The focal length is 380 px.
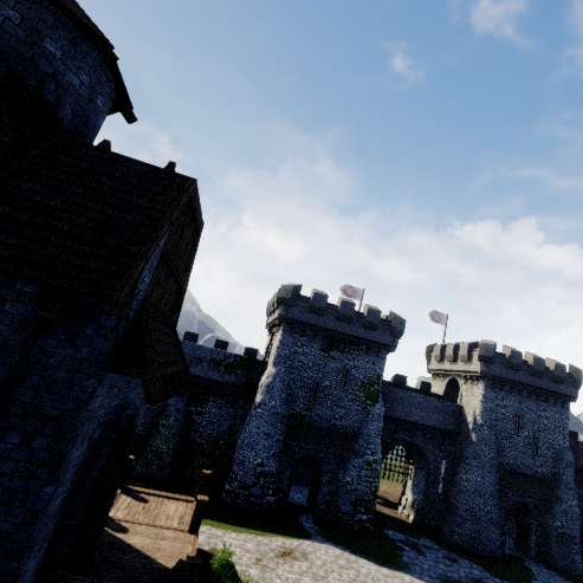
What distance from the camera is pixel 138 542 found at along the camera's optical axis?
11719 mm

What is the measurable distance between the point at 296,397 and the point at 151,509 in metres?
18.5

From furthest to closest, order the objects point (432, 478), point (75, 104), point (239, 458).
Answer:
point (432, 478)
point (239, 458)
point (75, 104)

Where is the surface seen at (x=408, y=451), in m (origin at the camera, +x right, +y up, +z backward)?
(12.39, -16.51, -39.93)

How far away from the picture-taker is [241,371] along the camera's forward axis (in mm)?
34295

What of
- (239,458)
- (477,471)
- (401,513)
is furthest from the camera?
(401,513)

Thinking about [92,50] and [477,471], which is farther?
[477,471]

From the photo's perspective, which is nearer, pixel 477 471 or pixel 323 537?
pixel 323 537

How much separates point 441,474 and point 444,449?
90.9 inches

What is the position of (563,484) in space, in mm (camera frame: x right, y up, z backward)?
(25072, -17617, -34181)

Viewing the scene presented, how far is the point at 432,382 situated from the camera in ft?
145

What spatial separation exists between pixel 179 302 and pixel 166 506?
26.7 feet

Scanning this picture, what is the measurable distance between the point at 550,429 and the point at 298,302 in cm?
2726

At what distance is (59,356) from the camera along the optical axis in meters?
6.22

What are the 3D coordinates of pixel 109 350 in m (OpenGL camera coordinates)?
(-2.89, -0.93, -6.48)

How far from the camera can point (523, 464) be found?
34414 millimetres

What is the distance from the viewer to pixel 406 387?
40.4m

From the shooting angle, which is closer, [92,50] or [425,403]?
[92,50]

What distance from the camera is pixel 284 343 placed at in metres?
32.7

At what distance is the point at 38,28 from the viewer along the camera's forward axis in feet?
27.0

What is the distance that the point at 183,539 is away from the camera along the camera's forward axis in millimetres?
12425

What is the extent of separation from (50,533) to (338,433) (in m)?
27.6

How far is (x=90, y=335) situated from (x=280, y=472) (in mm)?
28215
